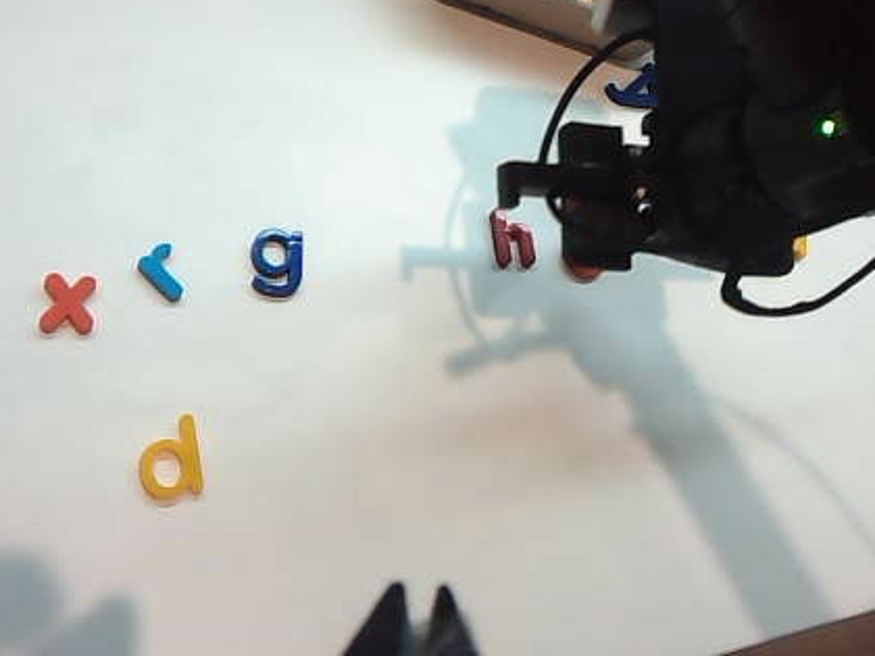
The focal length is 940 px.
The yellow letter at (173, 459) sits 0.319 metres from the gripper's fingertips.
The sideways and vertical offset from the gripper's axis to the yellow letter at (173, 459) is 0.129 metres to the left and 0.184 metres down.
